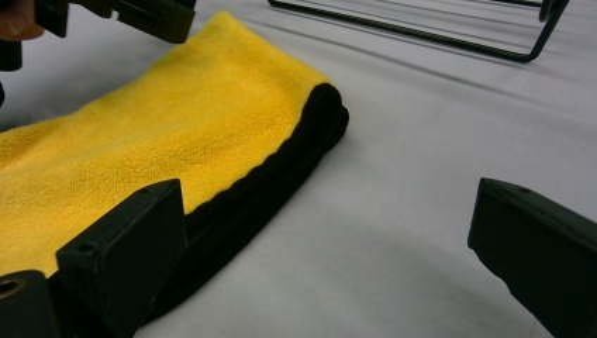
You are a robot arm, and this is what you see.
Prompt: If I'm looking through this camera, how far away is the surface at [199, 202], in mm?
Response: 153

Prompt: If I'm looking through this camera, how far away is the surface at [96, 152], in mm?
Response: 177

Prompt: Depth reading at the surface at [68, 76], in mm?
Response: 270

